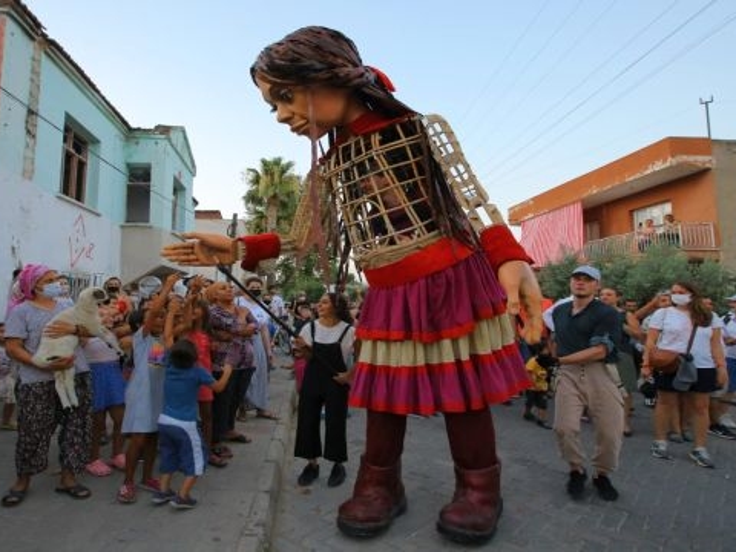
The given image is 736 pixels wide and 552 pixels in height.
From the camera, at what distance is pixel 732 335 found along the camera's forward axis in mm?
6606

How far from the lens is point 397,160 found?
2519mm

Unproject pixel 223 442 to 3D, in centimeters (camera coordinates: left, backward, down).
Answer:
(137, -463, 157)

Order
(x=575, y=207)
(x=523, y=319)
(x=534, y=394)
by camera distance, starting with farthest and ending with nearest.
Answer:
(x=575, y=207), (x=534, y=394), (x=523, y=319)

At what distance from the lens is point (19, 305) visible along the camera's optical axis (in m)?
3.24

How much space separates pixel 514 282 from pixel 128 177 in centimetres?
1236

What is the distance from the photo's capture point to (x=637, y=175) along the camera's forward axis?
50.4 ft

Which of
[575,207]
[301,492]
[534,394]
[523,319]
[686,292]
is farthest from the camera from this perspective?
[575,207]

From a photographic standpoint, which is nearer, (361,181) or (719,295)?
(361,181)

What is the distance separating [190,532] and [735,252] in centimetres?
1631

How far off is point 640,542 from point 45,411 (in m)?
3.71

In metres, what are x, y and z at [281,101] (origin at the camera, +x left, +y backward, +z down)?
(0.44, -2.49, -0.88)

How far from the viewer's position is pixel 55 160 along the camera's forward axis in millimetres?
8393

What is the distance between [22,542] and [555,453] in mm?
4350

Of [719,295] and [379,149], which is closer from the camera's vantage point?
[379,149]

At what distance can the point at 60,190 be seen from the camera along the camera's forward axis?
8950mm

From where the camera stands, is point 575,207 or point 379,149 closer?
point 379,149

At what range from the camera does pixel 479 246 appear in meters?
2.49

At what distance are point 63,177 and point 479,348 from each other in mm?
9729

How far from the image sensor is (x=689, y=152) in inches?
573

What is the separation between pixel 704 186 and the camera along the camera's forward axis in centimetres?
1474

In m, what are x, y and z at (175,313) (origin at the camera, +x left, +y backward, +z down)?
(1.39, -3.51, 0.27)

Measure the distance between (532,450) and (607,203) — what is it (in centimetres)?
1548
